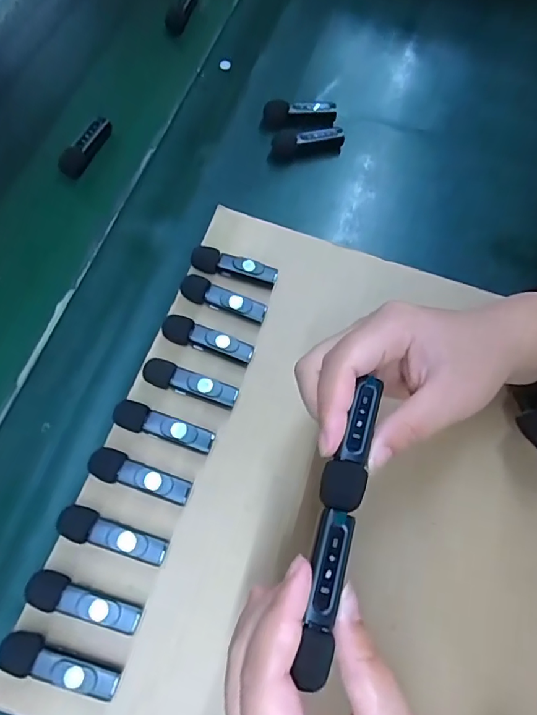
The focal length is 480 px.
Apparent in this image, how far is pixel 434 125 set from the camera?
46.7 centimetres

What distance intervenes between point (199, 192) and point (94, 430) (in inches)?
8.37

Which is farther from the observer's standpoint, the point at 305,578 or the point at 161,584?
the point at 161,584

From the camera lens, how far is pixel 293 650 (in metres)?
0.182

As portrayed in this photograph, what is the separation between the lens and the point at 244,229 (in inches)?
14.87

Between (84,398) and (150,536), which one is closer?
(150,536)

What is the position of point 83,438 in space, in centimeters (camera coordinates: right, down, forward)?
(-12.3, 5.3, 32.5)

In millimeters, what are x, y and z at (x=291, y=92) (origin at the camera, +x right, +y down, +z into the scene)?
(23, -261, 462)

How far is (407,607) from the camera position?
346 millimetres

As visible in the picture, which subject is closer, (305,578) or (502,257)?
(305,578)

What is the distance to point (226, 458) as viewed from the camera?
0.318m

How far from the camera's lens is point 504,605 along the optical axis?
0.331m

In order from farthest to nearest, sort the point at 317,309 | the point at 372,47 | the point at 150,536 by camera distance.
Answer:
the point at 372,47, the point at 317,309, the point at 150,536

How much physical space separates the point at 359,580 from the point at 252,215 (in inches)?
11.58

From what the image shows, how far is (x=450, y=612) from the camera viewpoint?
0.339m

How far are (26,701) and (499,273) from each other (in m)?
0.427

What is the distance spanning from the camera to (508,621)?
32.7 cm

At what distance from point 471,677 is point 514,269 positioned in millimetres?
303

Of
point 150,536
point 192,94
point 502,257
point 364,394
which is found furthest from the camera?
point 192,94

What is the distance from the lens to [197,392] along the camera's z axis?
0.322m

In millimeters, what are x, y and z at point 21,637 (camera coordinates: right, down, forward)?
(-133, 150, 268)

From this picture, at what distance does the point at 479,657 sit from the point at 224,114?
18.97 inches

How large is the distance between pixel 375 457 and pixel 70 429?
207mm
